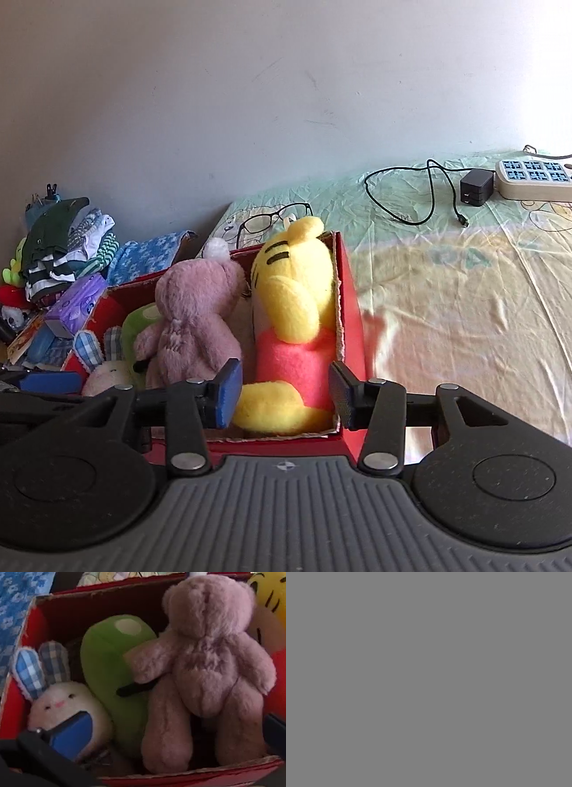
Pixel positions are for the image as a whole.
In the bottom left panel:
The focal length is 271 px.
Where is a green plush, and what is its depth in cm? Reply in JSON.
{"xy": [114, 654], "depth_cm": 21.3}
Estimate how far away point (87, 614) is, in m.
0.28
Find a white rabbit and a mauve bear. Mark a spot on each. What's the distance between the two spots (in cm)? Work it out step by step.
White rabbit: pixel (63, 701), depth ≈ 20.5 cm
Mauve bear: pixel (208, 654), depth ≈ 18.5 cm
Gap across the image ≈ 12.2 cm
Depth gap = 20.5 - 18.5 = 2.0 cm
Total distance = √(gap across the image² + depth gap²) = √(12.2² + 2.0²) = 12.4 cm
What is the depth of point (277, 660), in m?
0.21
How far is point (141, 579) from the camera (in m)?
0.27
